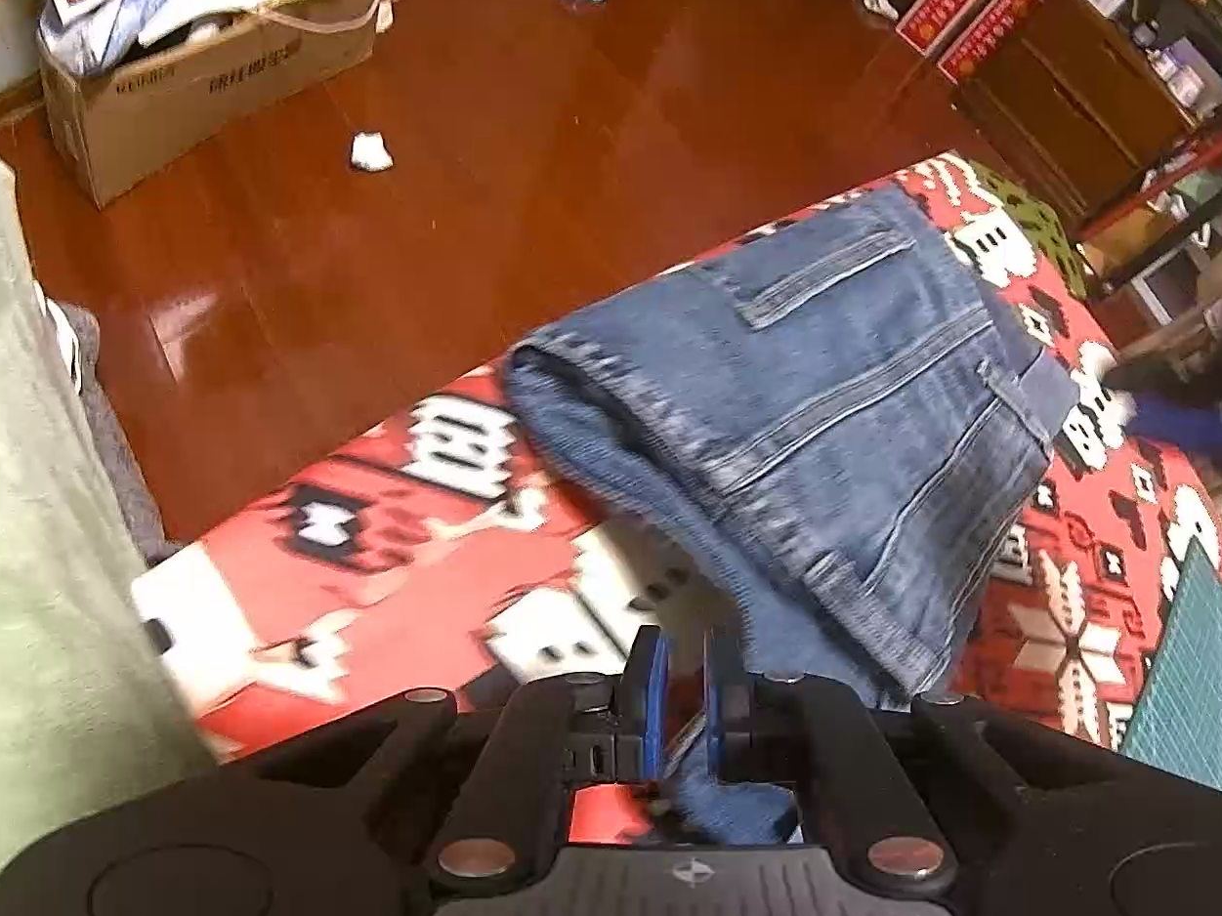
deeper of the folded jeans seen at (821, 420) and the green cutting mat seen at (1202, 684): green cutting mat
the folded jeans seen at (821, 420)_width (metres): 0.17
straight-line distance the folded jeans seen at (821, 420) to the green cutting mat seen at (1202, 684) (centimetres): 34
